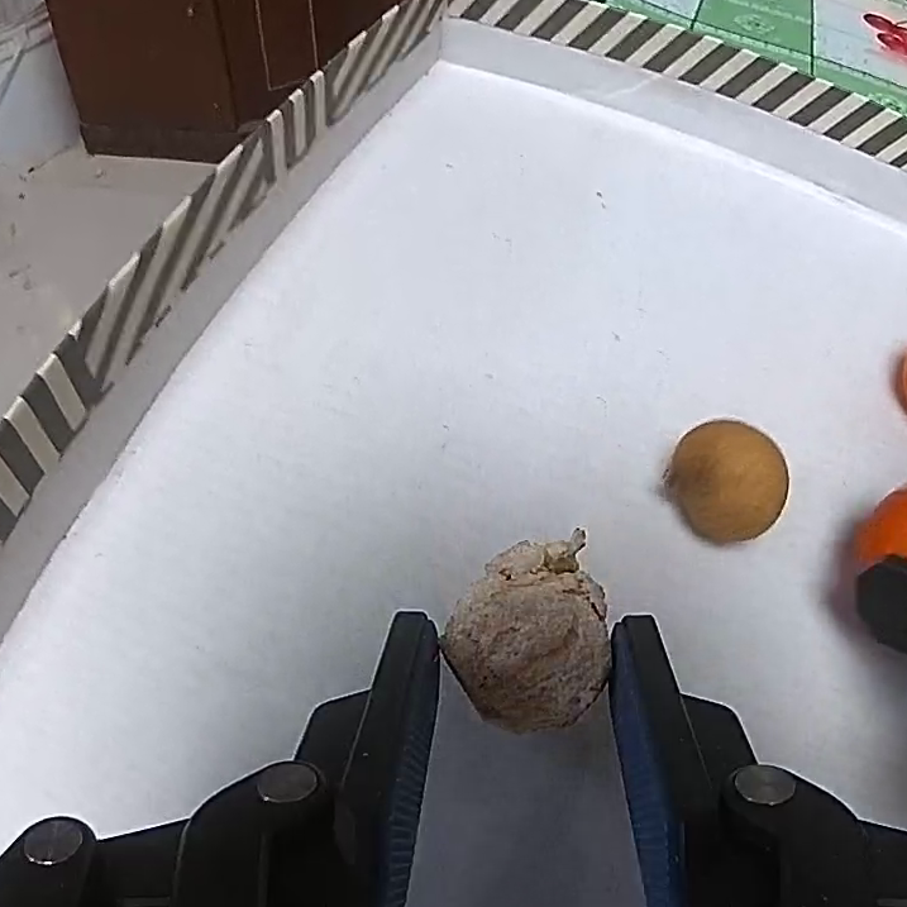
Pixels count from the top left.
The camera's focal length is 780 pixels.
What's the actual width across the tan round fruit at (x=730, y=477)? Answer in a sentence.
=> The true width of the tan round fruit at (x=730, y=477) is 2.3 cm.
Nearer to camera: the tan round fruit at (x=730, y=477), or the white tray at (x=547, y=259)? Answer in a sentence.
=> Between the tan round fruit at (x=730, y=477) and the white tray at (x=547, y=259), the lens is nearest to the tan round fruit.
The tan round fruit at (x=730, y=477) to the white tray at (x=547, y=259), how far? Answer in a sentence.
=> The 3D distance between the tan round fruit at (x=730, y=477) and the white tray at (x=547, y=259) comes to 8.5 cm.
